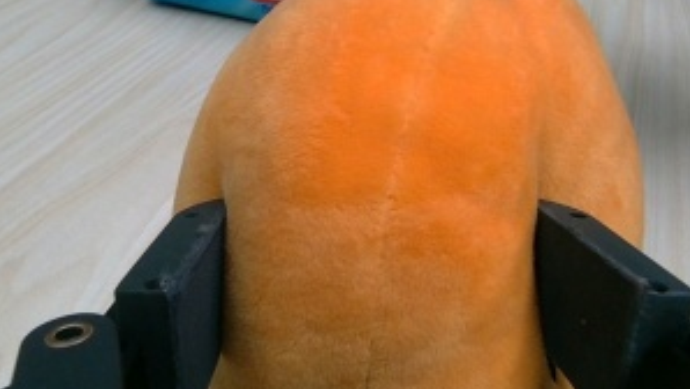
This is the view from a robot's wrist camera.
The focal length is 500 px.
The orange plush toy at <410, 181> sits 73mm from the camera.
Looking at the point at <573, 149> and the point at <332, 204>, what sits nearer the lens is the point at <332, 204>.
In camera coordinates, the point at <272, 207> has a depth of 76mm.
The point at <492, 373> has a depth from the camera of 74mm.
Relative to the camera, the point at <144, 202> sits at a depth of 197mm.
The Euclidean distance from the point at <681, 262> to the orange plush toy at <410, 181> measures 185mm.
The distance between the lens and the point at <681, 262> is 204mm.
